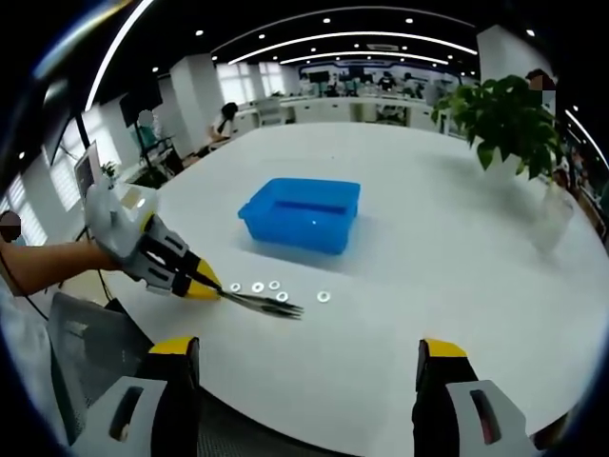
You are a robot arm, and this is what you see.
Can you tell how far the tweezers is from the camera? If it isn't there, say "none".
I'd estimate 23.9 cm.

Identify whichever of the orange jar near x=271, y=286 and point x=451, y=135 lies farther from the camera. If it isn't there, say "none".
none

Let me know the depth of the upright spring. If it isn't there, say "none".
none

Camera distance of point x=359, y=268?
About 25.7 cm from the camera.

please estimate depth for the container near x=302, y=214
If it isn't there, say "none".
About 35.2 cm from the camera.

